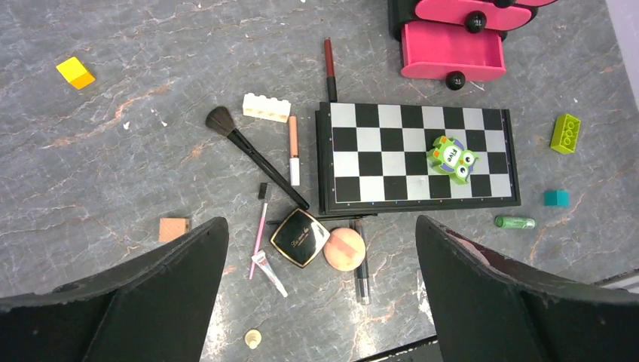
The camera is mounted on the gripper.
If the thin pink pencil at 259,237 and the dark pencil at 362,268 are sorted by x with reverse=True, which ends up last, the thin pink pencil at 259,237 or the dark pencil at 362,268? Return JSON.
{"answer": "the thin pink pencil"}
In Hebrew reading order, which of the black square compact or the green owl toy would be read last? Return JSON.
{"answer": "the black square compact"}
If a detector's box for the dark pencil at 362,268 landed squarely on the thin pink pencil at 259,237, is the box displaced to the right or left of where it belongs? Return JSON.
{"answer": "left"}
